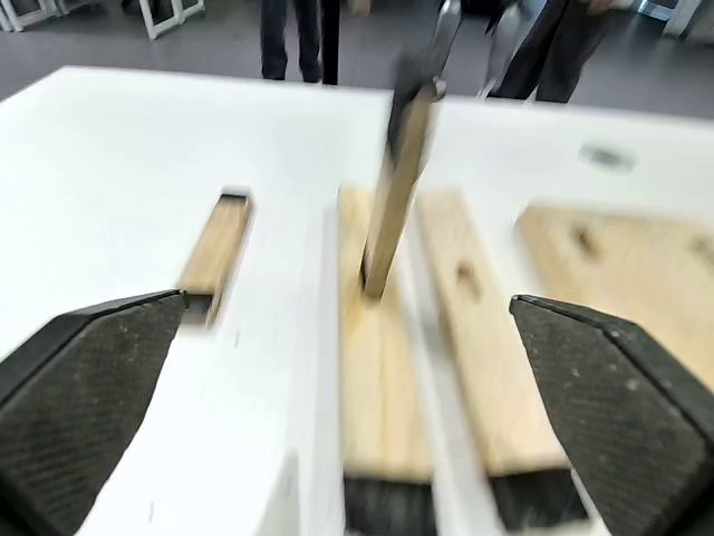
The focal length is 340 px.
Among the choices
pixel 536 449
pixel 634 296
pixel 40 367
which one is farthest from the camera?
pixel 634 296

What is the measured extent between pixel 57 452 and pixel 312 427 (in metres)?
0.123

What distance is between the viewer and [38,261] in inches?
8.94

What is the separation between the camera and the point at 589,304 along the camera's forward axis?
0.650ft

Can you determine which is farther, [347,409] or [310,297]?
[310,297]

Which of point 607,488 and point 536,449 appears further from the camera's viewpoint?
point 536,449

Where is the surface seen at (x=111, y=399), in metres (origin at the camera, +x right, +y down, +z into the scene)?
(-0.049, 0.022, 0.067)

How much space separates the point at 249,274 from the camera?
231 mm

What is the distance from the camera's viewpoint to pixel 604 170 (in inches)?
14.20

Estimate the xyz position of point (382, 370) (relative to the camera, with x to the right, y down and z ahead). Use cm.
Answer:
(1.2, 4.2, 17.0)

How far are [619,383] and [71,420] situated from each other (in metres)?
0.094

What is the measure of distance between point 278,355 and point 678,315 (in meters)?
0.234

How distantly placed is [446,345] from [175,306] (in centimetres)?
15.1

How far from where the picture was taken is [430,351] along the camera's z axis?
196mm

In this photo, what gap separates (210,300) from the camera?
7.91 inches

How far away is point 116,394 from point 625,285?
0.260m

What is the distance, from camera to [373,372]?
0.551 feet

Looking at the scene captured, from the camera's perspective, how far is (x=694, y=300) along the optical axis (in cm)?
20.6

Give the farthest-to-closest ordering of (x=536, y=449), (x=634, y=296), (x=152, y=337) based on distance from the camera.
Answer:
(x=634, y=296), (x=536, y=449), (x=152, y=337)

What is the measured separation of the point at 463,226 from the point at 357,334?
0.411ft

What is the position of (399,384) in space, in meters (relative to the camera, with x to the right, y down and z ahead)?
(0.021, 0.049, 0.167)

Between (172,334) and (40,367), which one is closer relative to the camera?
(40,367)

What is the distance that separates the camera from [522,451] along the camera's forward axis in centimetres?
14.0
